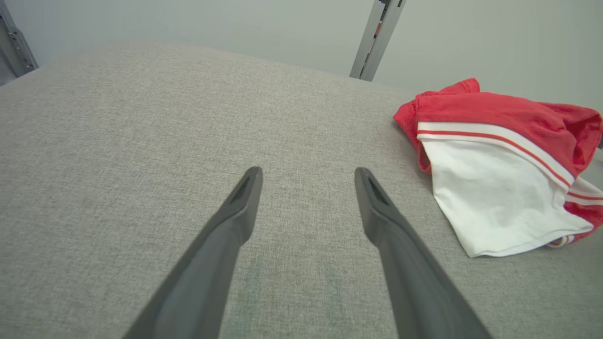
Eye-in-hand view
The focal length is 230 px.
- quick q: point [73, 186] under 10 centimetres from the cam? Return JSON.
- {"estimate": false}
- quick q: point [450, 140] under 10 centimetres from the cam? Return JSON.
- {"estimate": false}
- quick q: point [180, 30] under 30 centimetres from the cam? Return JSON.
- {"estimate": false}
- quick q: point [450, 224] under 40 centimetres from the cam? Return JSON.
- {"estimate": true}
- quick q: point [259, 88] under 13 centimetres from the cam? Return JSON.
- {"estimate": false}
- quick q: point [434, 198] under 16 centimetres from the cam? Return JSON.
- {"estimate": false}
